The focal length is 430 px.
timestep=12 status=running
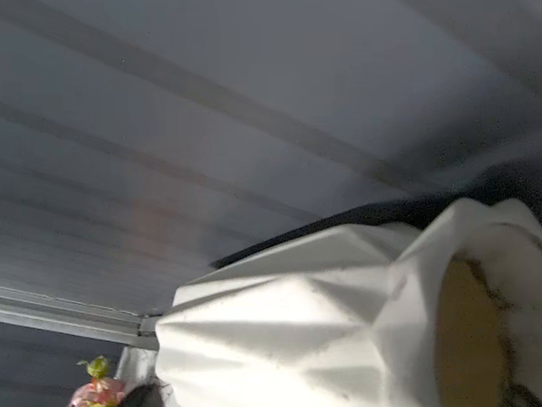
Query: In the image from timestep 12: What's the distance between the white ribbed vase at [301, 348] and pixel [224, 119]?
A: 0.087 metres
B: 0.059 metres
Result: B
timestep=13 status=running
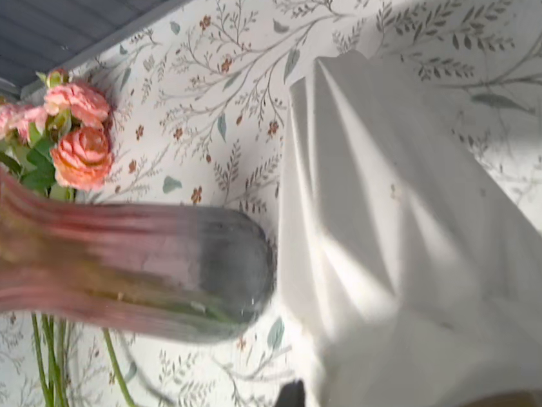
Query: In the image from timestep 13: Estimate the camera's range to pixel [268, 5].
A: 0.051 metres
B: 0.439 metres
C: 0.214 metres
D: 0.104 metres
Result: B
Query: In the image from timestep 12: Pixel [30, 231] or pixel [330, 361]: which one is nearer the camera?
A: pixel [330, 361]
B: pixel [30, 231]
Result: A
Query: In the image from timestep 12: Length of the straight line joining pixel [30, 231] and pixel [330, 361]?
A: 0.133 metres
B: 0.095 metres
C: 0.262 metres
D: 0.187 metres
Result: C
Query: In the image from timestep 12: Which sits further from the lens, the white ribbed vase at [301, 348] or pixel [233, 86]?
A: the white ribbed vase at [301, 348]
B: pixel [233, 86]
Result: A
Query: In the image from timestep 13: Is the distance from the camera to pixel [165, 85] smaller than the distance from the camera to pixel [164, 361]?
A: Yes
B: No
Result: B
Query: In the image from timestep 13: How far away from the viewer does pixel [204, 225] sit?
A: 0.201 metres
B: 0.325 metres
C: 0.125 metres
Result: B
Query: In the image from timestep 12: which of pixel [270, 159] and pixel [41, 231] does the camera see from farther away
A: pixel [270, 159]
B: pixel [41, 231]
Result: B
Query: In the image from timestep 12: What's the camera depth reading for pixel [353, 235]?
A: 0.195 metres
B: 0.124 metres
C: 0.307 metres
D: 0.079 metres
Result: B
